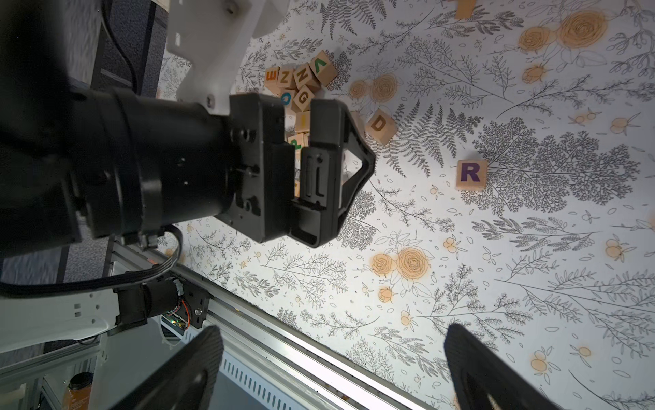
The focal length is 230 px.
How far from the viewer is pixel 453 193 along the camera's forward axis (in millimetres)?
289

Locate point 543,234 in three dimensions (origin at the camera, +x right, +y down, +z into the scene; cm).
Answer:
(23.3, 2.8, 25.0)

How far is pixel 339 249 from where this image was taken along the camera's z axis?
0.348 m

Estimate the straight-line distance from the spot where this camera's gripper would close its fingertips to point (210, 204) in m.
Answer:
0.081

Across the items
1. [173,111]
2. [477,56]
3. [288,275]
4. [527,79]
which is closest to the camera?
[173,111]

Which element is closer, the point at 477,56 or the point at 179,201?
the point at 179,201

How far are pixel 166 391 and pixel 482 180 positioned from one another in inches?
11.56

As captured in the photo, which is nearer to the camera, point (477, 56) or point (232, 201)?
point (232, 201)

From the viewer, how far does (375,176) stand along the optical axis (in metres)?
0.333

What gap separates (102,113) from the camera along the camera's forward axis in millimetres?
79

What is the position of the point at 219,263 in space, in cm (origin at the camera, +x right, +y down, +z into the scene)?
(-22.1, 10.5, 45.3)

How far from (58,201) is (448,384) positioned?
14.45 inches

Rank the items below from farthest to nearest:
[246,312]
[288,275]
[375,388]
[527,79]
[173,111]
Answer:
[246,312] > [288,275] > [375,388] > [527,79] > [173,111]

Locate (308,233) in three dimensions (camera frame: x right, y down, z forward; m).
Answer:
(-0.011, 0.013, 0.118)

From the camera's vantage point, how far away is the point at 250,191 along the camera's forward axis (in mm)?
111

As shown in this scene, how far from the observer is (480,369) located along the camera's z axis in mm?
77

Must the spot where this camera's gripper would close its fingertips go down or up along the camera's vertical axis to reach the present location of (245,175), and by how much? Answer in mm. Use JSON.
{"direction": "up", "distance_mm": 65}

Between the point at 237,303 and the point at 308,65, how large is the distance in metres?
0.407

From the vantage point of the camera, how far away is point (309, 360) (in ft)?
1.173

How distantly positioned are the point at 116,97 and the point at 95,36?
72.8cm

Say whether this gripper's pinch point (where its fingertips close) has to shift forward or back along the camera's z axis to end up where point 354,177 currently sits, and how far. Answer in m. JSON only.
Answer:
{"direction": "forward", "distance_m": 0.064}

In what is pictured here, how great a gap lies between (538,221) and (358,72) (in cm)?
29.7

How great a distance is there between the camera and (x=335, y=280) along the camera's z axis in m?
0.347

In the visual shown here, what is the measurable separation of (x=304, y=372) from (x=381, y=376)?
4.93 inches

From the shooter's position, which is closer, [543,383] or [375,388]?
[543,383]

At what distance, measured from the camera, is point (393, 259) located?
314 mm

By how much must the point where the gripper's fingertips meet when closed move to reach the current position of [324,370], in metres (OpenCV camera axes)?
(-0.009, 0.179, 0.250)
